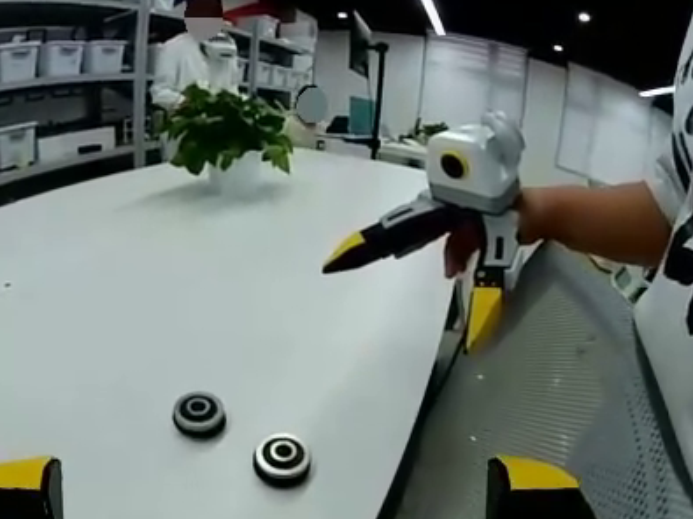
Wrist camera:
From where the picture was taken, the spot at pixel (367, 78) is about 2.26 m away.
As the crow flies, the spot at pixel (230, 463) to the spot at pixel (527, 93) is 5.97 m.
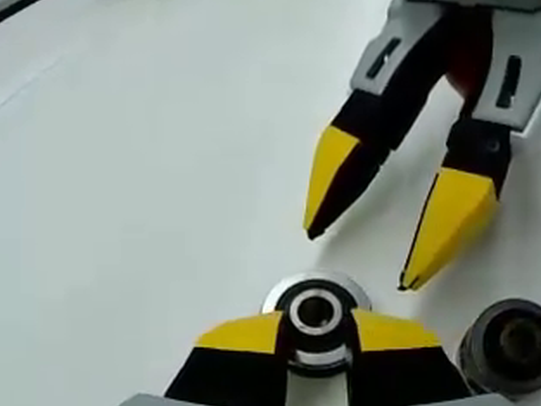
From where the picture was taken, the spot at pixel (213, 189) is about 0.21 m away.
As the crow flies, the spot at pixel (360, 107) to the spot at pixel (213, 11) is 0.37 m.
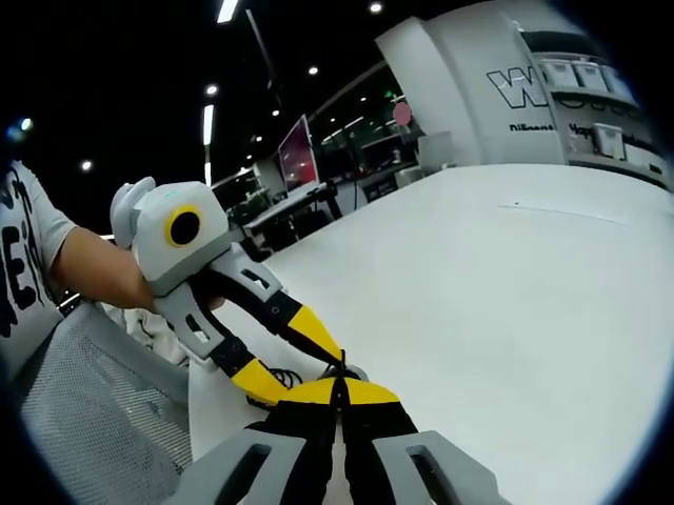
From where the picture was taken, the spot at pixel (195, 302) is about 0.13 m away.
As the crow flies, the spot at pixel (382, 383) to the spot at pixel (313, 213) is 2.36 m.
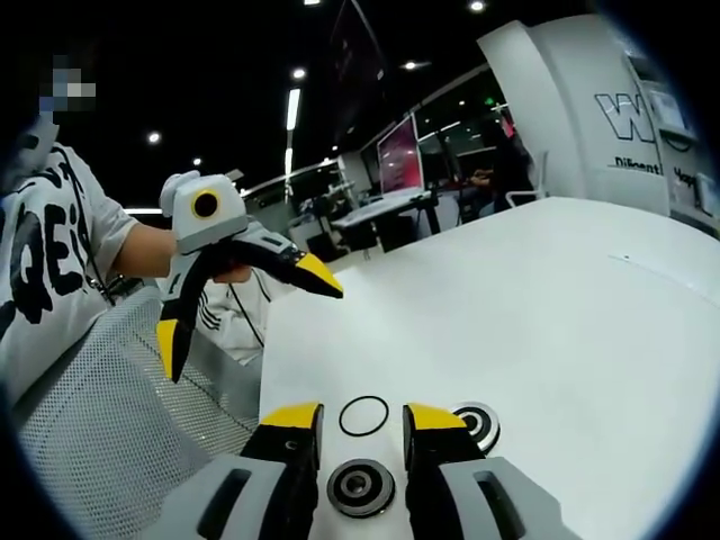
From where the picture was taken, the spot at pixel (380, 450) is about 0.14 m away.
As the crow flies, the spot at pixel (362, 393) to the spot at pixel (281, 119) is 3.56 m.
